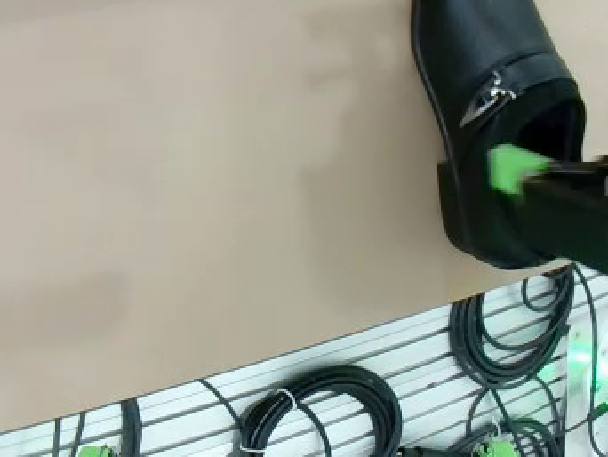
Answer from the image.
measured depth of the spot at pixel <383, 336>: 25.3 in.
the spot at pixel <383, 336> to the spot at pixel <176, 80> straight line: 14.3 in.
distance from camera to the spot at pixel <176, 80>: 15.2 in.
